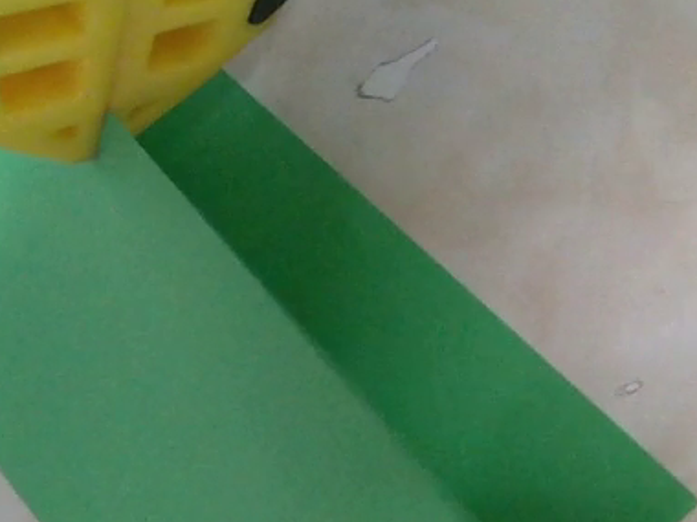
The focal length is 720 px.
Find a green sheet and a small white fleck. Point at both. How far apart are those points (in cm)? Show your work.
Green sheet: at (534, 460), depth ≈ 12.6 cm
Small white fleck: at (387, 79), depth ≈ 13.4 cm
Offset across the image ≈ 7.4 cm
Depth offset = 13.4 - 12.6 = 0.8 cm
Total distance = √(offset across the image² + depth offset²) = √(7.4² + 0.8²) = 7.4 cm
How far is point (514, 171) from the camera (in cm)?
12.7
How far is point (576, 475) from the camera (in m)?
0.124
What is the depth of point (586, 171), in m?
0.123
